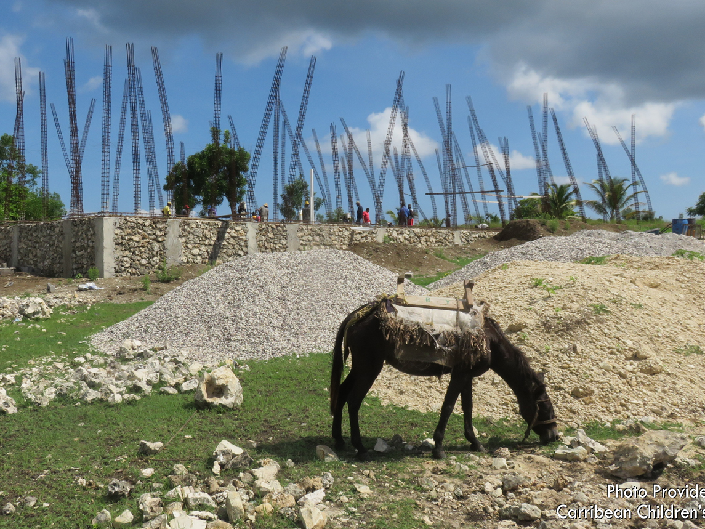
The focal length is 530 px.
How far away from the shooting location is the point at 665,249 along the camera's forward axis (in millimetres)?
18186

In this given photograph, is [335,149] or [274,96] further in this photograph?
[335,149]

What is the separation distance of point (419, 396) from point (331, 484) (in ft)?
9.48

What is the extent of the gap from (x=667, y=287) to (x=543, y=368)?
175 inches

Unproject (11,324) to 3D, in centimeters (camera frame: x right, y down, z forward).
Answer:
(-817, 143, 1208)

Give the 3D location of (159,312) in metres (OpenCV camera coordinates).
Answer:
(-4.37, 1.09, 11.68)

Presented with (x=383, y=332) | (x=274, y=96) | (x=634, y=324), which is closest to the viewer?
(x=383, y=332)

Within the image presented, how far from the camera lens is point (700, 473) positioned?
4.56 meters

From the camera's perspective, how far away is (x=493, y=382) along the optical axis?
7.14m

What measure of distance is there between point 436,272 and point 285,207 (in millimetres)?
10417

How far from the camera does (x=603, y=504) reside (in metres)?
4.18

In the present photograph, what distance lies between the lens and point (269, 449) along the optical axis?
17.4 ft

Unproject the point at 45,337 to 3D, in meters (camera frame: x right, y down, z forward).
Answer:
(-6.60, 1.56, 10.91)

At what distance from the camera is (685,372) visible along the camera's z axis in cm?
721

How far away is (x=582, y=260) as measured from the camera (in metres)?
15.2

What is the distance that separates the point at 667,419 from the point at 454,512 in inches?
139

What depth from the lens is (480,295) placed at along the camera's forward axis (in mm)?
9600

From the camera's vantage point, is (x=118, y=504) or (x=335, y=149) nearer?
(x=118, y=504)

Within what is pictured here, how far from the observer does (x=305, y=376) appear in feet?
27.1

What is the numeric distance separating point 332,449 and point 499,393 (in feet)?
8.60

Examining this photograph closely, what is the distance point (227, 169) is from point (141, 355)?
71.3 feet

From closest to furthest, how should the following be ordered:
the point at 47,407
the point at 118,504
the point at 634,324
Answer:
the point at 118,504, the point at 47,407, the point at 634,324

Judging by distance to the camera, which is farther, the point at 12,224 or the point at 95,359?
the point at 12,224
